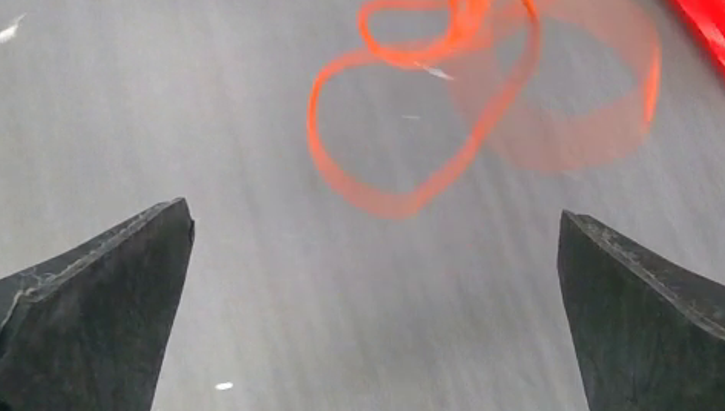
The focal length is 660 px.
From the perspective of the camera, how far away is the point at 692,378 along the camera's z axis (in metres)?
0.09

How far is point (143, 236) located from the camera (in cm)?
12.6

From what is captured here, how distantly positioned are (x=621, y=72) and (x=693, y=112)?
0.06 metres

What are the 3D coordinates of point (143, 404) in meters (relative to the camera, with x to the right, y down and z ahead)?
(-0.042, 0.038, 0.132)

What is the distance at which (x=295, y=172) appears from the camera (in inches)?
16.99

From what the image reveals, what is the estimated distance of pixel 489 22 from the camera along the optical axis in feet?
1.49

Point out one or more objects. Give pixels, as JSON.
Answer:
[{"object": "orange cable", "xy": [422, 86]}]

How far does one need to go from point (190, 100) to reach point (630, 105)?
0.976ft

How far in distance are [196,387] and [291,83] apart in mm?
199

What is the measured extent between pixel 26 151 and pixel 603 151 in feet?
1.24

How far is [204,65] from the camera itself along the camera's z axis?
0.45 metres

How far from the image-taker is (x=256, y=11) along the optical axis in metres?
0.45

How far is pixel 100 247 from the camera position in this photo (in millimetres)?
117

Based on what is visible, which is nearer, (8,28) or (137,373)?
(137,373)

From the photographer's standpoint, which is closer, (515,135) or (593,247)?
(593,247)

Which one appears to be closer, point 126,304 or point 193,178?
point 126,304

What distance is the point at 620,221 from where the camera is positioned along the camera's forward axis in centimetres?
42.7

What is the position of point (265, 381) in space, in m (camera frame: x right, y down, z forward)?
(-0.057, 0.104, 0.407)
